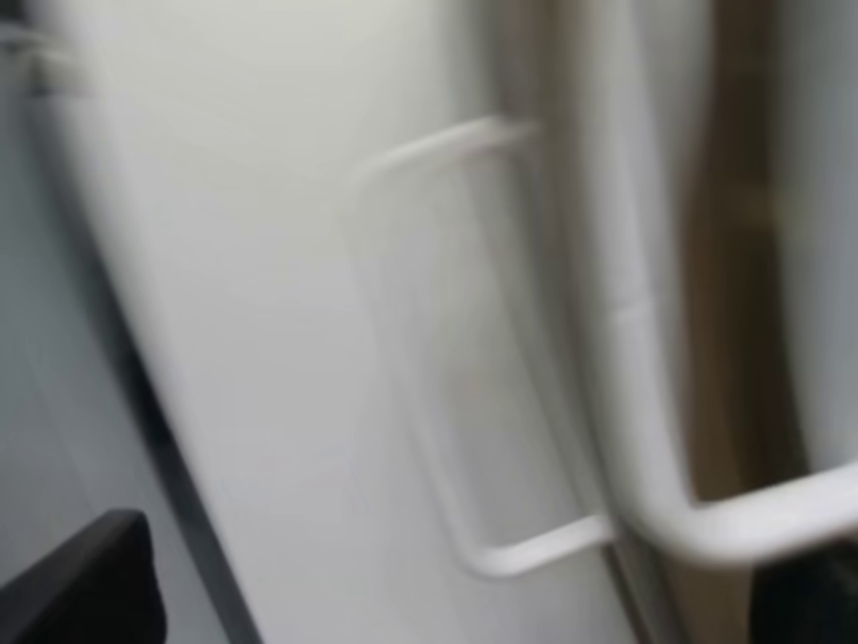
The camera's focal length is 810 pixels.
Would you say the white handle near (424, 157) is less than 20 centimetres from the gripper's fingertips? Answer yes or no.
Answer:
yes
